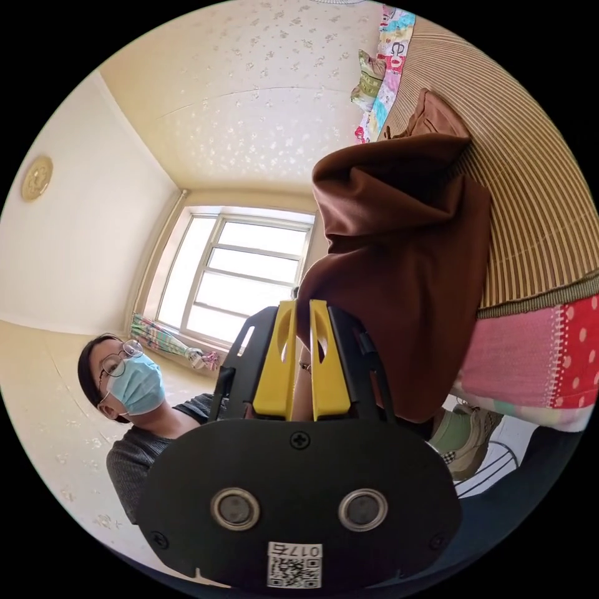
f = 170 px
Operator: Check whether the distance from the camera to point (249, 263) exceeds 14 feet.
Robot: no
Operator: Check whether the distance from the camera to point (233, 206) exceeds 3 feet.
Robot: yes
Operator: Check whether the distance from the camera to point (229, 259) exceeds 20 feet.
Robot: no
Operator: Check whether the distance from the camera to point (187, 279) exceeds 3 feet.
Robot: yes
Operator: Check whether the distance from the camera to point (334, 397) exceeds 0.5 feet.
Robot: no
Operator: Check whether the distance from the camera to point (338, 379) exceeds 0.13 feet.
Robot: yes
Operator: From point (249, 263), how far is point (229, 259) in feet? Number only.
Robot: 0.9
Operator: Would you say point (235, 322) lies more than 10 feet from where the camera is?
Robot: no
